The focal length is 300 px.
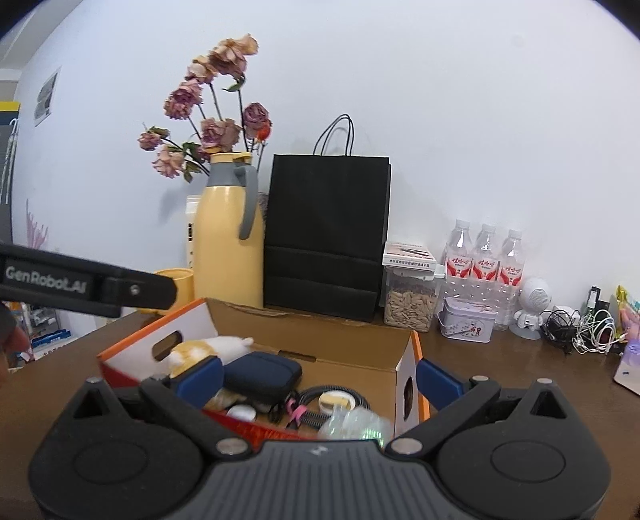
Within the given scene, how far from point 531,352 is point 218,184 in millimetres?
684

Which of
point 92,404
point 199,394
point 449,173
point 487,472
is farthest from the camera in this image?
point 449,173

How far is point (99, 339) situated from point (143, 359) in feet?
0.655

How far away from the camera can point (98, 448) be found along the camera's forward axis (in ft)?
0.144

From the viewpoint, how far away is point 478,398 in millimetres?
73

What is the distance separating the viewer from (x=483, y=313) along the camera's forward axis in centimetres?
51.0

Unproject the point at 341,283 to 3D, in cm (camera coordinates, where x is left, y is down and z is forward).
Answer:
(-4.3, -1.0, 59.9)

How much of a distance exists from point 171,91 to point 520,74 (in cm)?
100.8

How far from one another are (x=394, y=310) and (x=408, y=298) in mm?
38

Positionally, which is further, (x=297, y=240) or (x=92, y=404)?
(x=297, y=240)

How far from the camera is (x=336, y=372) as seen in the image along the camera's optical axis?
0.408 meters

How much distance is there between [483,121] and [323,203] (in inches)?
16.63

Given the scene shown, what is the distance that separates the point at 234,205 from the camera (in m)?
0.488

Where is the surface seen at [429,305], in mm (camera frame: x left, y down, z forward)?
(-207, 32, 541)

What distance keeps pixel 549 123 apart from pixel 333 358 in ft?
2.363

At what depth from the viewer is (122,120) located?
2.628ft

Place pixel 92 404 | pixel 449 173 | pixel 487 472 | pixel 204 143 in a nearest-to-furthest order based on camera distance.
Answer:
pixel 487 472, pixel 92 404, pixel 204 143, pixel 449 173

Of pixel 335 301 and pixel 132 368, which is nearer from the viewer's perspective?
pixel 132 368

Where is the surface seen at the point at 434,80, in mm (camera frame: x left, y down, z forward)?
(-262, -481, 524)

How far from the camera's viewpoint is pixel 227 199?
48.6 centimetres

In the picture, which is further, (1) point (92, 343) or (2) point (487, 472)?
(1) point (92, 343)

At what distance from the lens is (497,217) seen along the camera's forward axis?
1.874 ft

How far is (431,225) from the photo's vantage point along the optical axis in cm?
62.4
